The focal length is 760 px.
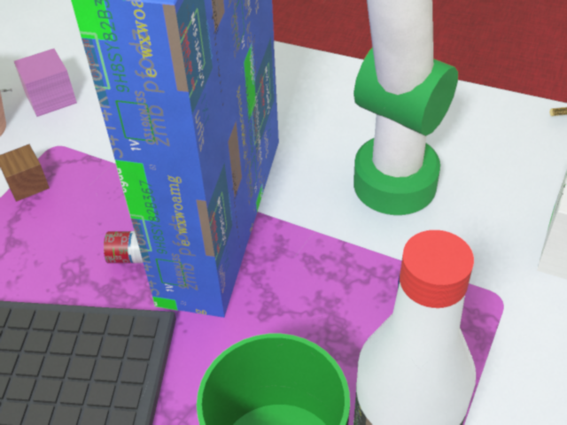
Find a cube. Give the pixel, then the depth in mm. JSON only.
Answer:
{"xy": [23, 173], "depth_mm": 655}

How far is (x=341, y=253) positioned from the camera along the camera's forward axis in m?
0.621

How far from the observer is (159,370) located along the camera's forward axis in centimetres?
54.0

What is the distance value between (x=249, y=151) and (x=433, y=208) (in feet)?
0.568

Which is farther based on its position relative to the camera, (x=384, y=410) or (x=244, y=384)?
(x=244, y=384)

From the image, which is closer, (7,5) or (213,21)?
(213,21)

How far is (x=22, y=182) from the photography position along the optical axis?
66.1cm

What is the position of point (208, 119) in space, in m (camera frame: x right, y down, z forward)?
(-0.046, -0.056, 0.465)

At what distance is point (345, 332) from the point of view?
0.571 meters

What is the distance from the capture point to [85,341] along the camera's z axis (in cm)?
55.3

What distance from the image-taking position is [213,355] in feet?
1.843

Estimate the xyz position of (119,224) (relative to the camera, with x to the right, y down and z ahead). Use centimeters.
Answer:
(-14.0, 1.0, 65.0)

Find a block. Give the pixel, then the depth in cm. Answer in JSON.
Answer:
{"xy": [45, 81], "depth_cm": 72.9}

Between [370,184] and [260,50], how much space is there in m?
0.144

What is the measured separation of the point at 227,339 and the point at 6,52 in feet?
1.471

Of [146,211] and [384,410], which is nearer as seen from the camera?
[384,410]

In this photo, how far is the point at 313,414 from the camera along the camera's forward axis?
52.3 centimetres

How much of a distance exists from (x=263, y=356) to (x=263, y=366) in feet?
0.039

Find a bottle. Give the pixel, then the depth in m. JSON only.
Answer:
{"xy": [421, 341], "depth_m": 0.347}

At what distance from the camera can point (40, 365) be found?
541 mm
